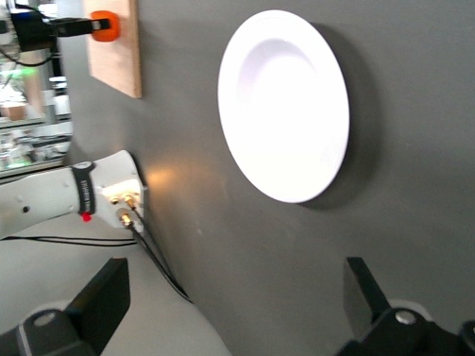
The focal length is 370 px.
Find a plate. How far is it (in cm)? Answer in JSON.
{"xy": [282, 92], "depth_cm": 43.8}
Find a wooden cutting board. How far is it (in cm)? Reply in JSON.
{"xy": [114, 63], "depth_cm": 87.0}
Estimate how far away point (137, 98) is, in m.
0.829
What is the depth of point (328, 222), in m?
0.429
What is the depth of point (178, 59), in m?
0.646
